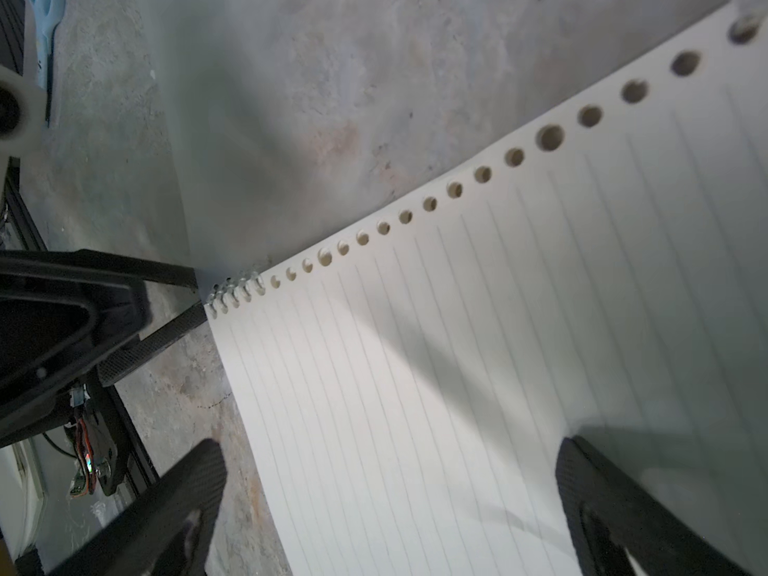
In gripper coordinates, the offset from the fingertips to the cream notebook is 60 mm right, 42 mm up and 16 mm forward.
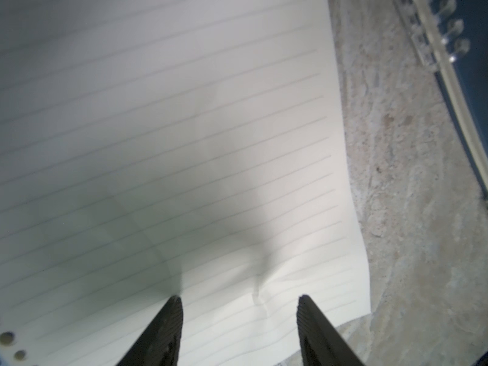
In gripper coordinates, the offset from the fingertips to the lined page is 39 mm left, 55 mm up and 20 mm forward.
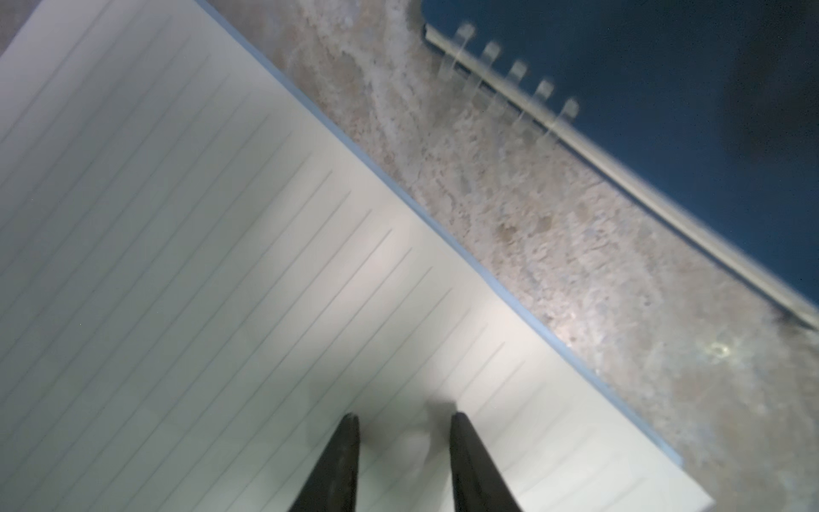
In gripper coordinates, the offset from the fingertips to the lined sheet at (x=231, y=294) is 56 mm left, 36 mm up and 16 mm forward.
